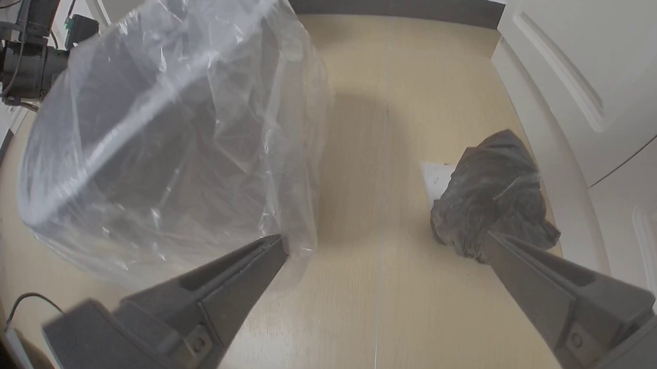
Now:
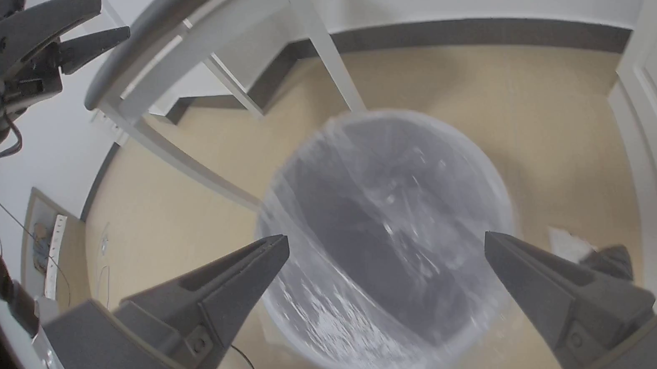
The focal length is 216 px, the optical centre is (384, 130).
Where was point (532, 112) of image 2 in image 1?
[408, 64]
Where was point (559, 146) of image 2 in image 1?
[435, 91]
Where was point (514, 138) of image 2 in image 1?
[385, 83]
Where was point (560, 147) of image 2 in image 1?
[437, 92]
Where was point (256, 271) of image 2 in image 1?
on the gripper
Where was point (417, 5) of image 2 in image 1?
out of view
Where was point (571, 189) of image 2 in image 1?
[449, 129]
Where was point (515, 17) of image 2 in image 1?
out of view
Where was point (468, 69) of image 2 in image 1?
[350, 31]
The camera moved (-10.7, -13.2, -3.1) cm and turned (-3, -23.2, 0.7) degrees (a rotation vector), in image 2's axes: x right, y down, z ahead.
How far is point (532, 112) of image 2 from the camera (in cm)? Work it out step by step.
In image 1: (408, 64)
Lens distortion: too large to triangulate
Estimated depth ≈ 43.3 cm
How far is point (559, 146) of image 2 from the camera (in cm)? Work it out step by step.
In image 1: (435, 91)
Lens distortion: too large to triangulate
Estimated depth ≈ 37.0 cm
